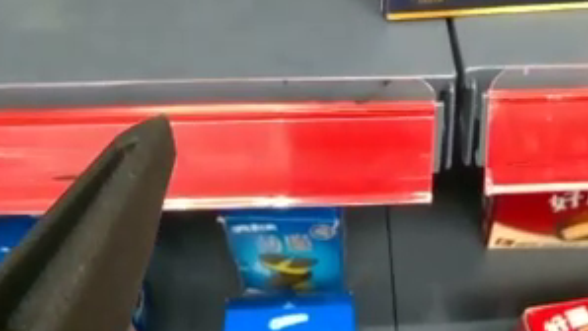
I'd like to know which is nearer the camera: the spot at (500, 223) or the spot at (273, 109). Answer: the spot at (273, 109)
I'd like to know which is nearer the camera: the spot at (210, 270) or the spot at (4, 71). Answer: the spot at (4, 71)
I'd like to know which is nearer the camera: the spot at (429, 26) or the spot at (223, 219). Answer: the spot at (429, 26)
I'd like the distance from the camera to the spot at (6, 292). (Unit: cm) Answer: roughly 8.6 centimeters
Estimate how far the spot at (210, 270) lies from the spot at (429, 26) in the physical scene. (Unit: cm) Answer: roughly 45.0 centimeters
